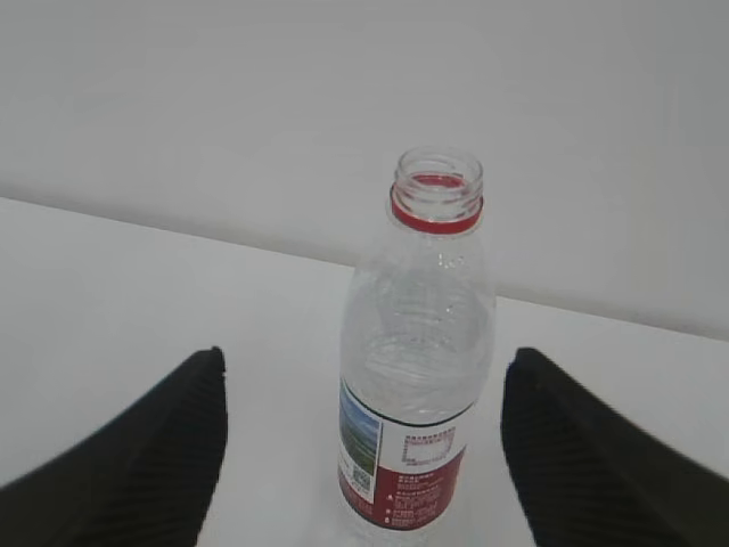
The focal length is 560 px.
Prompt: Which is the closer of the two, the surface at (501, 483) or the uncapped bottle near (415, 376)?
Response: uncapped bottle near (415, 376)

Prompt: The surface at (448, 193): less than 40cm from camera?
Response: Yes

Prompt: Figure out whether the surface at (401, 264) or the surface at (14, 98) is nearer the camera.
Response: surface at (401, 264)

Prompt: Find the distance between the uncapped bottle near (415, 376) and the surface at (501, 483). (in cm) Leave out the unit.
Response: 16.7

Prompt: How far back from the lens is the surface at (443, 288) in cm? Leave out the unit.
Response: 20.4

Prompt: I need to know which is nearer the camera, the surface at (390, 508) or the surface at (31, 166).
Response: surface at (390, 508)

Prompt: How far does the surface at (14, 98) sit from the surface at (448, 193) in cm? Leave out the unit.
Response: 45.8

